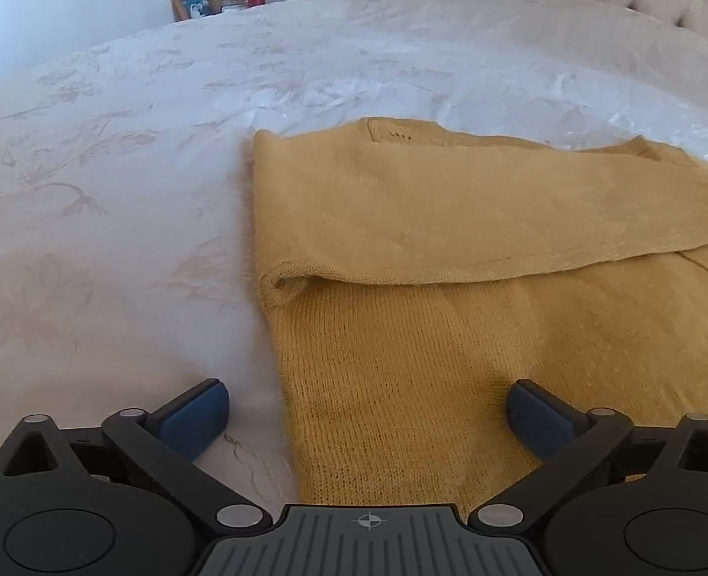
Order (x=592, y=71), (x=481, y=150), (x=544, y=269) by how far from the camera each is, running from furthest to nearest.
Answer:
(x=592, y=71), (x=481, y=150), (x=544, y=269)

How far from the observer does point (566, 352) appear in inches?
5.34

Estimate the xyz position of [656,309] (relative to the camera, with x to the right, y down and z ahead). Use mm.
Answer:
(124, 9, 150)

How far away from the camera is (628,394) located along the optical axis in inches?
4.75

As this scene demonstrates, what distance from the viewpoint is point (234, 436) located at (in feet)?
0.373

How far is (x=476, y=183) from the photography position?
22.3 centimetres

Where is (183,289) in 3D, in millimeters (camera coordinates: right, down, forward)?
(-65, 1, 160)

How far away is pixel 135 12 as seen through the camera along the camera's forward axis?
1.174m

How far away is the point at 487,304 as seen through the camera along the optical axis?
0.154 m

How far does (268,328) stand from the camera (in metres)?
0.145

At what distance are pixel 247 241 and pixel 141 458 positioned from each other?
0.402ft

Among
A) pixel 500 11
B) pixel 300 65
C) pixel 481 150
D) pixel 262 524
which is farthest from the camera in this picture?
pixel 500 11

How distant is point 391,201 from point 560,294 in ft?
0.291

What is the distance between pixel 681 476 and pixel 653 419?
6.5 cm

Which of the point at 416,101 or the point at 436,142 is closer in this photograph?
the point at 436,142

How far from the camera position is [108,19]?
3.596ft

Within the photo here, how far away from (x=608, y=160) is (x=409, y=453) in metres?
0.258

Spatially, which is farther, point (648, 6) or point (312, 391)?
point (648, 6)

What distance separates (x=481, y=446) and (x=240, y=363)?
0.248 ft

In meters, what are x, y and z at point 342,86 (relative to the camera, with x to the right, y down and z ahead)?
(-0.011, -0.177, 0.361)

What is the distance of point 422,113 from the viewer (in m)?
0.317

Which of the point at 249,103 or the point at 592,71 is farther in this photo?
the point at 592,71

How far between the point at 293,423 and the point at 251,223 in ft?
0.350
